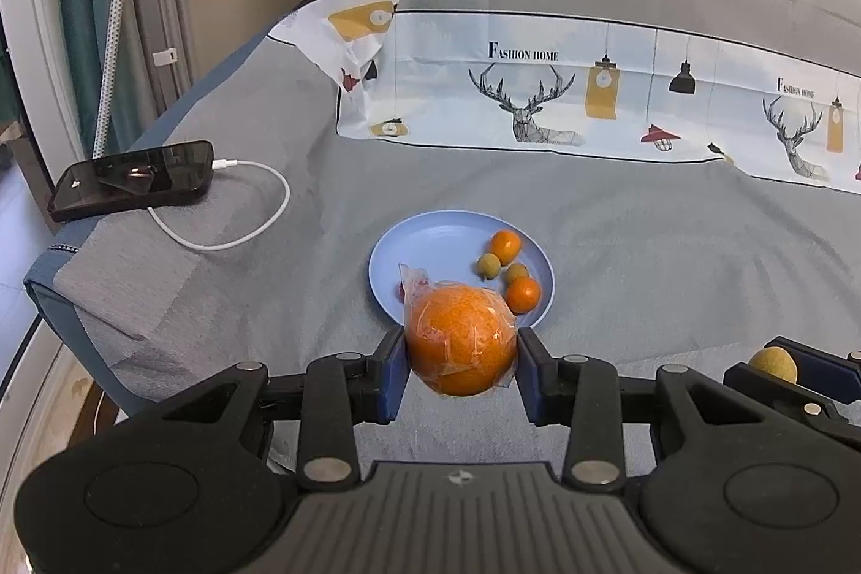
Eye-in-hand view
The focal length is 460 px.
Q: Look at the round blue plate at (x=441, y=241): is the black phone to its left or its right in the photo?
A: left
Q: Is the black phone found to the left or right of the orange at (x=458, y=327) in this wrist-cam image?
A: left
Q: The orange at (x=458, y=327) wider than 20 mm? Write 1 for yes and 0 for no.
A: 1
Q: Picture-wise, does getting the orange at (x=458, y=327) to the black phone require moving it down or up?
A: up
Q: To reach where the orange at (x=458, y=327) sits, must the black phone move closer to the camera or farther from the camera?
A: closer
